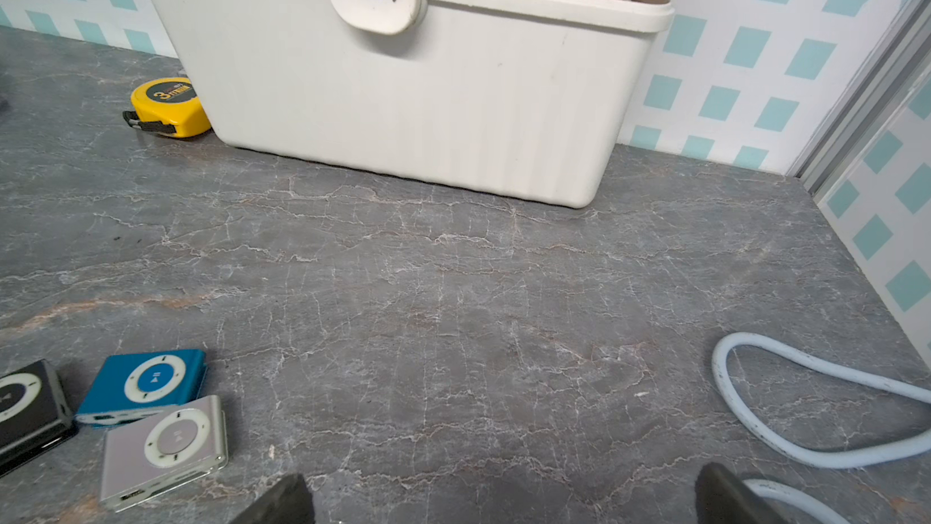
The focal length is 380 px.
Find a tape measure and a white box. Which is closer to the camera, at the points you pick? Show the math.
Tape measure: at (167, 105), depth ~ 29.7 cm
White box: at (409, 89), depth ~ 24.6 cm
Compare the depths: 24.6 < 29.7
Closer to the camera: white box
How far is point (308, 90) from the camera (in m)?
0.258
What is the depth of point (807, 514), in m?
0.179
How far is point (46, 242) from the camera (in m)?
0.230
